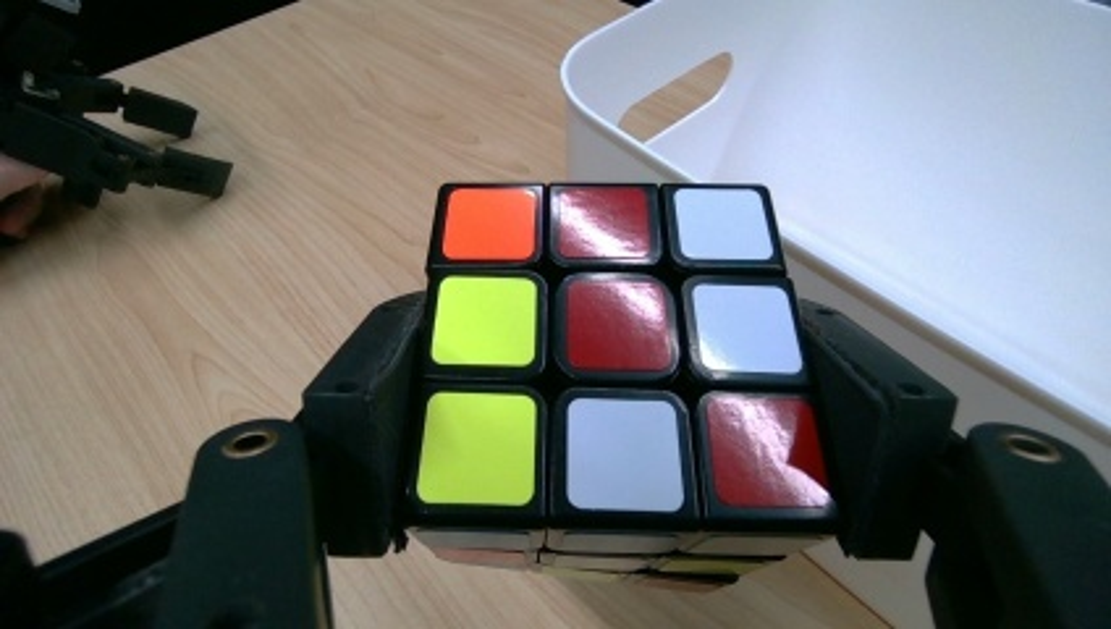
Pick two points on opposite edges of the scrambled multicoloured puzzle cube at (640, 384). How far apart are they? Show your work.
Actual size ≈ 5.7 cm
Edges: (422, 380), (807, 388)
Size in pixels = √((807 - 422)² + (388 - 380)²) = 385 px
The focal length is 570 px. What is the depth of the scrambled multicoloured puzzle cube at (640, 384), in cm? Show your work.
Distance = focal length · actual size / size in pixels = 570 · 5.7 / 385 = 8.4 cm
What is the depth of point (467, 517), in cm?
7.6
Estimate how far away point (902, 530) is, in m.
0.073
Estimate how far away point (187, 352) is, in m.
0.295
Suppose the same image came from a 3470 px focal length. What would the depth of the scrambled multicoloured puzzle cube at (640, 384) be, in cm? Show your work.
Distance = focal length · actual size / size in pixels = 3470 · 5.7 / 385 = 51.4 cm
